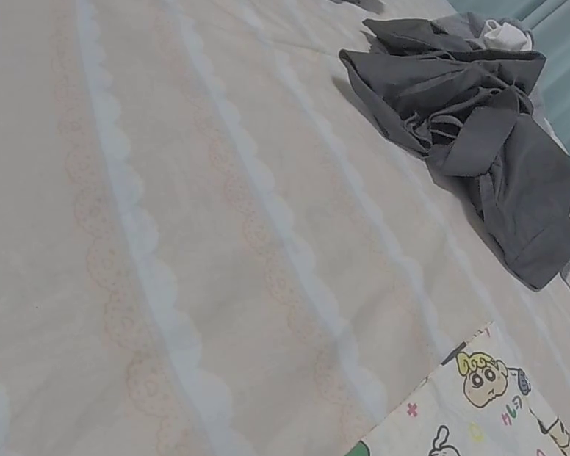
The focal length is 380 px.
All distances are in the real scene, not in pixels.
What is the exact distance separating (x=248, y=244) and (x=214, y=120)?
0.322 feet

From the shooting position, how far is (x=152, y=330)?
0.525 ft

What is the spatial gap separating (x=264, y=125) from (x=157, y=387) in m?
0.19

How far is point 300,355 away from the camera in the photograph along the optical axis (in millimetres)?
179

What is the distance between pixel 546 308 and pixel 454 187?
161 millimetres

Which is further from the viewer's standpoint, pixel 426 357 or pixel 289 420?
pixel 426 357

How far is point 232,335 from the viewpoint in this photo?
0.17 m

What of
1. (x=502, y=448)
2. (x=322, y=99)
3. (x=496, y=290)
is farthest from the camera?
(x=322, y=99)

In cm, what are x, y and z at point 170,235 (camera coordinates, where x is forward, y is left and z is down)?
(19.4, 5.5, 0.2)

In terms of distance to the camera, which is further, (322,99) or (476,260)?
(322,99)

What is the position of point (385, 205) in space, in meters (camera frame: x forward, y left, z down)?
(0.289, -0.073, -0.019)

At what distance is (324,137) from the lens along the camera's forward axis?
1.012 ft

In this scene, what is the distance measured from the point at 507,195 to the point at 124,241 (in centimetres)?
29.9

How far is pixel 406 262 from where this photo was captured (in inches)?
10.14

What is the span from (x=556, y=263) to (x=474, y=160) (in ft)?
0.49

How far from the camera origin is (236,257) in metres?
0.20

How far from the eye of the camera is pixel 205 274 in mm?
188

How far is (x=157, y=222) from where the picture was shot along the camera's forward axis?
0.20m

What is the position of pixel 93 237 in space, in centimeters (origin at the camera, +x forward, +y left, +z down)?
(17.7, 8.5, 0.0)

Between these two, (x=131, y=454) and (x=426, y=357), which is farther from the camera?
(x=426, y=357)

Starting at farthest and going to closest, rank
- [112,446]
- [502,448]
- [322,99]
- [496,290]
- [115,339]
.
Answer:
[322,99] > [496,290] > [502,448] > [115,339] > [112,446]

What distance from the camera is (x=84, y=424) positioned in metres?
0.13

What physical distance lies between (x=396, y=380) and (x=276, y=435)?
0.08 m
